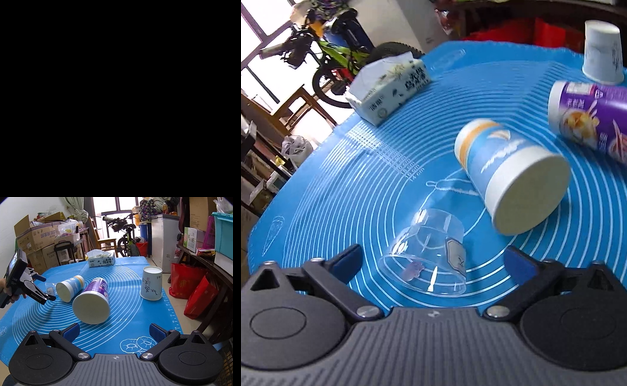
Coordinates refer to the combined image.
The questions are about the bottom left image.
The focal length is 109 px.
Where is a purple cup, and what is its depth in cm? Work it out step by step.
Pixel: (93, 301)
Opposite edges: (72, 303), (108, 300)
Apparent size = √((108 - 72)² + (303 - 300)²) = 36 px
Real size ≈ 7.4 cm
Distance = focal length × real size / apparent size = 109 × 7.4 / 36 = 22.4 cm
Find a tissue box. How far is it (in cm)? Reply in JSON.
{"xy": [101, 260], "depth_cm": 51.3}
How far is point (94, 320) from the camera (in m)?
0.233
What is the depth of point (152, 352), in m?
0.061
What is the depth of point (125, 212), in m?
2.225
